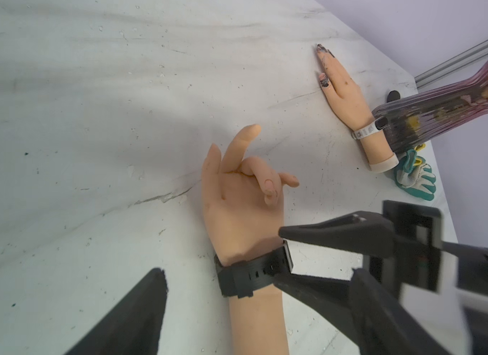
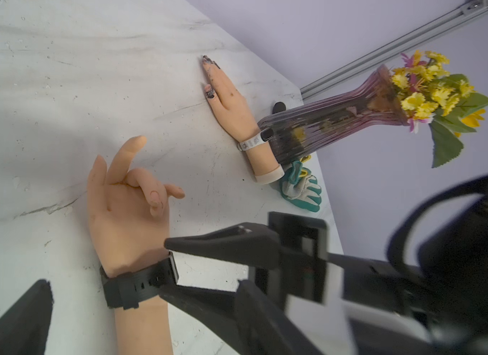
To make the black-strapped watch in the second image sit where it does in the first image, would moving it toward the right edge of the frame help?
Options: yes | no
yes
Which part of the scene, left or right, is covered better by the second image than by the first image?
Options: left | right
right
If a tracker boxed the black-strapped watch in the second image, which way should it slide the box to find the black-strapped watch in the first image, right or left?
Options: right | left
right
